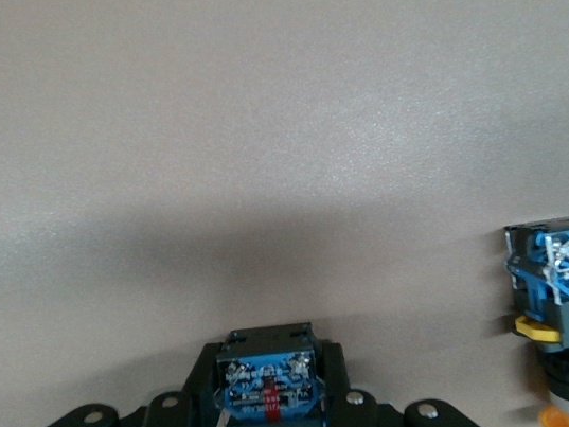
1. What's the distance to the button @ (x=270, y=390) from the camera position, in cm? Digits only.
13.3
2. what depth is the point at (x=396, y=238) at
Use cm. Digits only.
15.3
3. Depth estimate for the point at (x=303, y=404), please. Use cm. Digits only.
13.3
4. Depth estimate for the point at (x=121, y=324), please. Use cm. Digits only.
16.1
5. Compute the depth of the point at (x=14, y=60) in camera coordinates. Use cm. Digits only.
15.8
6. Quick one: depth of the point at (x=292, y=200), in cm? Digits only.
15.4
7. Using depth, how far is the button @ (x=270, y=390) from the point at (x=303, y=404), in cm? Digits only.
1.2
